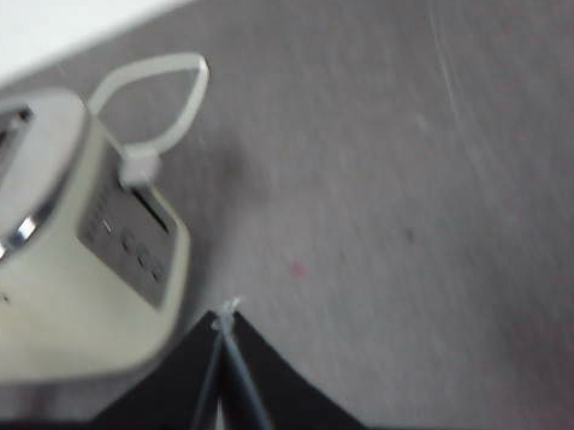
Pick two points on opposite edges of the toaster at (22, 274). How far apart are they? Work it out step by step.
Actual span ≈ 22.0 cm
Opposite edges: (22, 95), (22, 381)
Apparent span = 381 − 95 = 286 px
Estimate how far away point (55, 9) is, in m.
0.797
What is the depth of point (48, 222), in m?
0.310
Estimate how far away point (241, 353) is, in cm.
10.5
